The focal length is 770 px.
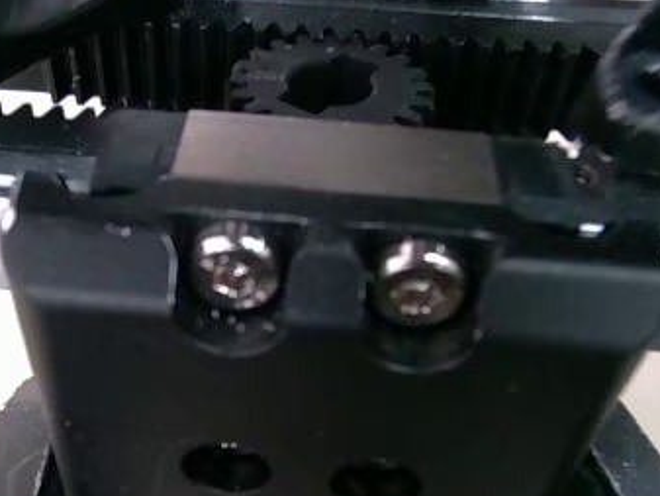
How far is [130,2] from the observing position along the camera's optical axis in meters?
0.066

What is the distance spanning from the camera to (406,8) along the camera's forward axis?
0.238 feet

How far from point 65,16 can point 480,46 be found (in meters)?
0.036

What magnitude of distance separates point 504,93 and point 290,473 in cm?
4.0

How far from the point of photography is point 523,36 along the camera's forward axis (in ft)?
0.238

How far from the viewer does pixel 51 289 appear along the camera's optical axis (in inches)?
1.91

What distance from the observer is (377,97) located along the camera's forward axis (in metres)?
0.064

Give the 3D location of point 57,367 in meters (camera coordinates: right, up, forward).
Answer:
(-0.019, -0.008, 0.051)

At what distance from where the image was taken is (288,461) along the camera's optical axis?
57 millimetres

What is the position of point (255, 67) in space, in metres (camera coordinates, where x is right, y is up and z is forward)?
(-0.006, 0.015, 0.065)

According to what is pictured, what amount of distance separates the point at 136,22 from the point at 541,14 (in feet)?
0.119

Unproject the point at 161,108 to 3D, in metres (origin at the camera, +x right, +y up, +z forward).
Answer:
(-0.016, 0.013, 0.073)

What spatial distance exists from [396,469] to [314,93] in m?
0.032

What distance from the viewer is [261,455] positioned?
56mm

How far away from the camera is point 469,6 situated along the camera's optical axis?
0.075 m

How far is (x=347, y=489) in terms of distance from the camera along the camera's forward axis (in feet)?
0.196
